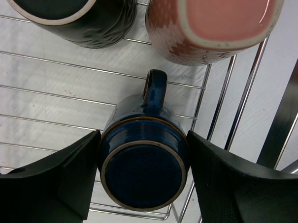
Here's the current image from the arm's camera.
How long is a straight line from the fingertips to the dark blue mug at <143, 169>? Answer: It's 0.047 m.
Exercise: find the lateral displacement from the fingertips to the pinkish speckled mug at <214, 21>. Answer: Approximately 0.030 m right.
What is the depth gap between the gripper fingertips and the black mug at <81, 12>, along the approach direction only? Answer: Looks like 0.006 m.
How big is the sideways gap from the hand to the black mug at <81, 12>, and which way? Answer: 0.026 m left, approximately.
Range to the pinkish speckled mug at <214, 21>? Answer: 0.078 m from the camera.
